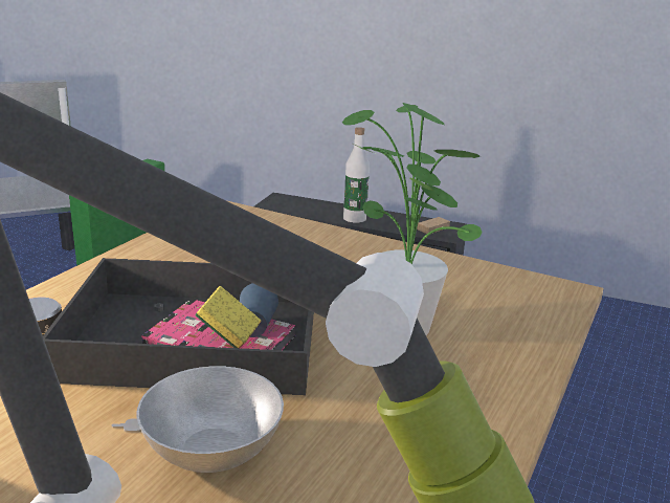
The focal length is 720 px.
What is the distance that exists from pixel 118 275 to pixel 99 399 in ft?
1.11

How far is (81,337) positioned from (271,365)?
365 mm

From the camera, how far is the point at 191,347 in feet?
3.54

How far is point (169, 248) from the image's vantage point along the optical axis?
1586 mm

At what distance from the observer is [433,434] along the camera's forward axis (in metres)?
0.54

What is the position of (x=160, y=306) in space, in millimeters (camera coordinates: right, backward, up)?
(-319, -1322, -101)

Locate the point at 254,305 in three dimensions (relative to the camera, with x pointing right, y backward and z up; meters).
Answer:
(-0.134, -1.211, -0.090)

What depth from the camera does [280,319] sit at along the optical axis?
131.5 cm

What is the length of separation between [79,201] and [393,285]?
216.6cm

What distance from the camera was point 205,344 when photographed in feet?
3.89

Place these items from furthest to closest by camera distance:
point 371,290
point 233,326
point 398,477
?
point 233,326, point 398,477, point 371,290

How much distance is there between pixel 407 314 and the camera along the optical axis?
514mm

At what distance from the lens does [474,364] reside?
1209 millimetres

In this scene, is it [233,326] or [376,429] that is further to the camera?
[233,326]

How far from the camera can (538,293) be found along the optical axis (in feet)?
4.79

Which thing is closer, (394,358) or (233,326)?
(394,358)

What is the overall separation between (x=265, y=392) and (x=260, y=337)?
0.20 m
